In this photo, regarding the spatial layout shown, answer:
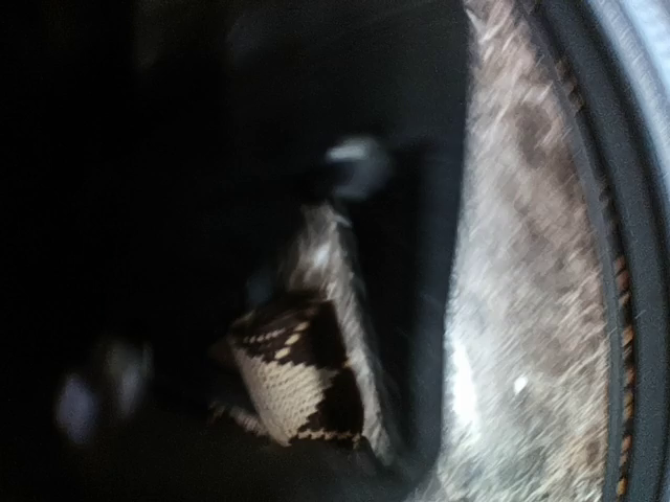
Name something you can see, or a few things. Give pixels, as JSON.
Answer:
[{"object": "diamond sock", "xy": [298, 389]}]

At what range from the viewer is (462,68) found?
110 mm

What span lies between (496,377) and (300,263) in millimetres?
72

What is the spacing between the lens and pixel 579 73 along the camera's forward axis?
0.354ft

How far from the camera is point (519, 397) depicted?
101 millimetres

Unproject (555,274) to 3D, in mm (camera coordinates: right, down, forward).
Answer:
(77, 7, 103)

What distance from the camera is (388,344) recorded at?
10.4 centimetres

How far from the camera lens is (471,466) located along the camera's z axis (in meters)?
0.10

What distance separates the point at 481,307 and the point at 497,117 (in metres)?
0.06

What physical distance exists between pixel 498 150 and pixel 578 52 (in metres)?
0.07

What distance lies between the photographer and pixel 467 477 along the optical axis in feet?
0.32

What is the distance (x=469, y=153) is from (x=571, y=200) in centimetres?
4.2

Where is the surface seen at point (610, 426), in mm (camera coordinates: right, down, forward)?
(113, 69, 100)

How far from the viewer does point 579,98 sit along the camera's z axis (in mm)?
108

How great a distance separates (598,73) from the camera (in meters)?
0.11
